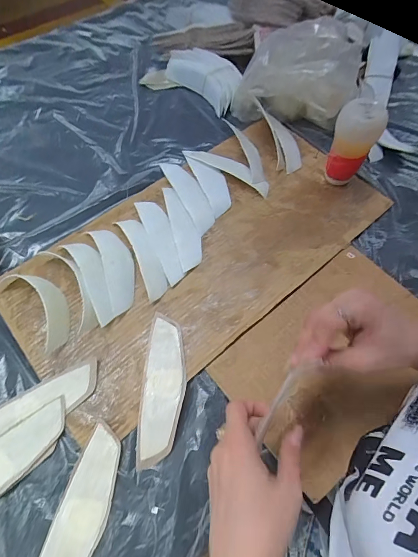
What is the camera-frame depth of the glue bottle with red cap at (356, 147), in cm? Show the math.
Edges: (376, 101), (326, 180)
Real size parallel to the image plane ≈ 14.4 cm
Size in the image = √((376 − 326)² + (180 − 101)²) = 93 px
Focal length ≈ 330 px
Depth = focal length × real size / size in the image = 330 × 14.4 / 93 = 51.1 cm
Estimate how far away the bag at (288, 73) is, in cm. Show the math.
Edges: (235, 91), (357, 91)
Real size parallel to the image plane ≈ 21.3 cm
Size in the image = 357 − 235 = 122 px
Depth = focal length × real size / size in the image = 330 × 21.3 / 122 = 57.6 cm
